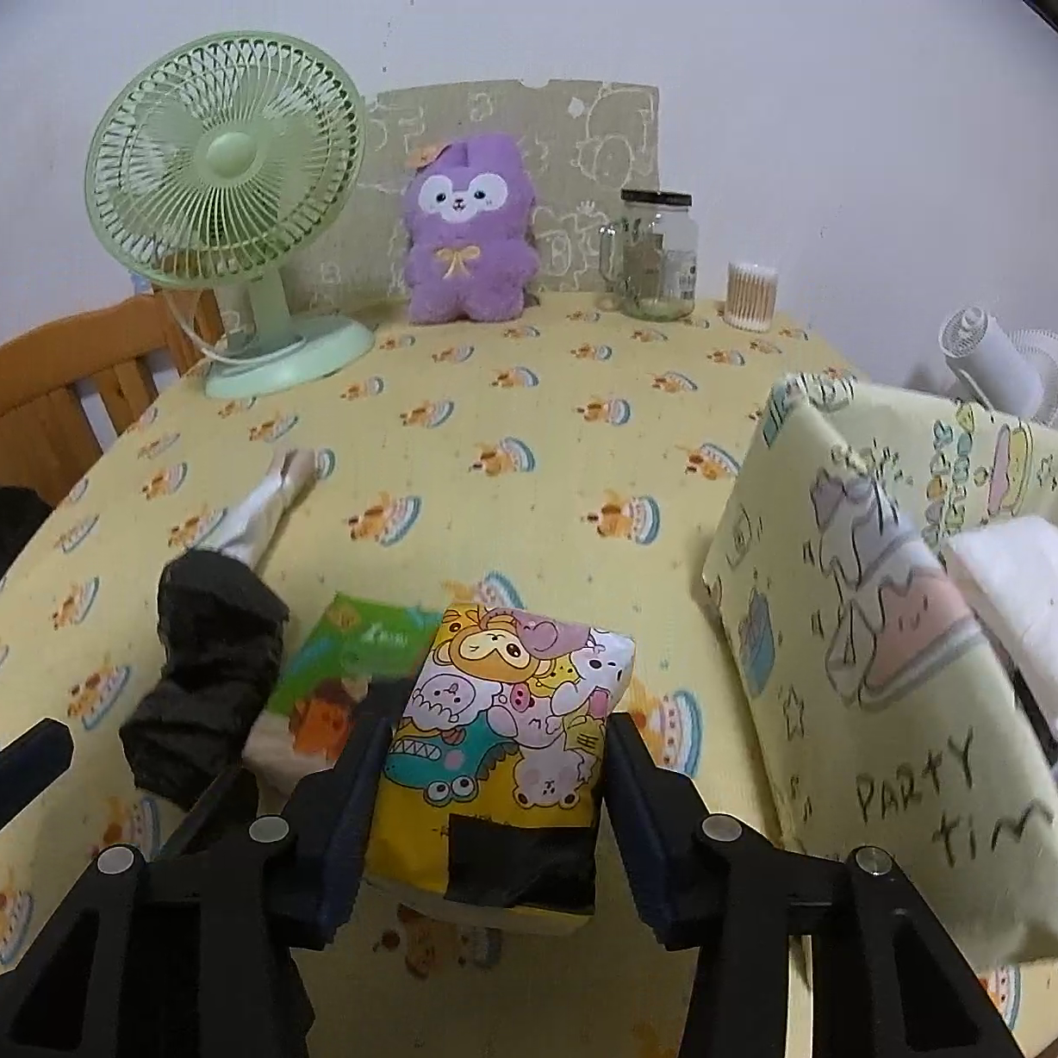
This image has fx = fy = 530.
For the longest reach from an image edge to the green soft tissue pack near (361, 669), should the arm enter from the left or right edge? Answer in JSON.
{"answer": "right"}

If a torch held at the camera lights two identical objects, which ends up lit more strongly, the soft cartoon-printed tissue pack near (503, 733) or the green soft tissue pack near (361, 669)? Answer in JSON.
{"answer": "the soft cartoon-printed tissue pack"}

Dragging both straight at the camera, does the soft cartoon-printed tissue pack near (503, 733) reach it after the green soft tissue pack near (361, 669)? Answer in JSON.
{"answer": "no"}

